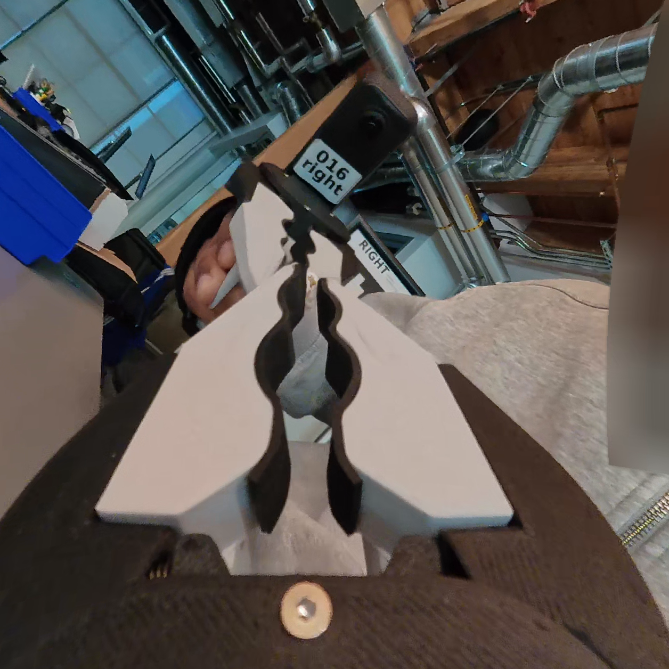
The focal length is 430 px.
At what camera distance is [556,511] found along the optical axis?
68 millimetres

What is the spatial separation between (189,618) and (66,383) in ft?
1.211

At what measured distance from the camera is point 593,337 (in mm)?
346

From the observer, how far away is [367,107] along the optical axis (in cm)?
25.0

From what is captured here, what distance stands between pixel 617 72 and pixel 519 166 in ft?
2.707

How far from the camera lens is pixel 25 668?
45 mm

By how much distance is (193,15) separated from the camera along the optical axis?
456.4 centimetres

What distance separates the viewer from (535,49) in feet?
9.239

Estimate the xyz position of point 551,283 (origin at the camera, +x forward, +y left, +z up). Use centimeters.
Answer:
(42.2, -20.7, 5.1)

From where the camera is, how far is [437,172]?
286.0 cm

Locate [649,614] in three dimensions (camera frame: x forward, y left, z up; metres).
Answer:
(0.057, -0.039, -0.035)

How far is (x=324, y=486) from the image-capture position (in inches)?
12.69

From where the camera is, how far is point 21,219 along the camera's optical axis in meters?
0.482

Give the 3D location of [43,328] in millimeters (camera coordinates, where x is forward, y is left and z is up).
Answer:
(407, 287, 7)
